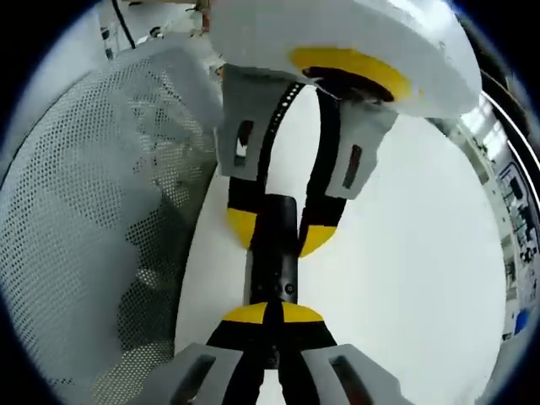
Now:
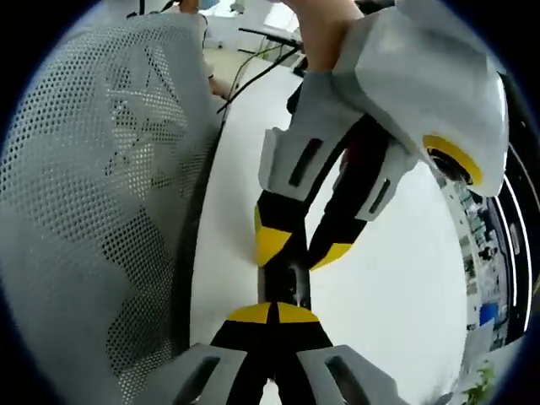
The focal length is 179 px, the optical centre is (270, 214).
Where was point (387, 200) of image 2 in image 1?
[367, 173]
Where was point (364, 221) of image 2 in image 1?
[341, 199]
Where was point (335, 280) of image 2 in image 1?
[336, 272]
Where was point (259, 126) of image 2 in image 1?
hidden
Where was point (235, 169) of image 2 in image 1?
hidden
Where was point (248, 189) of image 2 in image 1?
hidden
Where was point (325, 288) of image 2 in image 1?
[323, 280]
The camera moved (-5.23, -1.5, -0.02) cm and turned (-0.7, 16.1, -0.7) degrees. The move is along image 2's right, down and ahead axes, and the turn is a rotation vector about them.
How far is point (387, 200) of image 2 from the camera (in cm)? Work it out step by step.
Match in image 1: (367, 173)
Lens distortion: too large to triangulate
Depth by eye ≈ 10.5 cm
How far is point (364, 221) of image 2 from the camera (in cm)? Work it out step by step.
Match in image 1: (341, 199)
Lens distortion: too large to triangulate
Depth by eye ≈ 11.6 cm
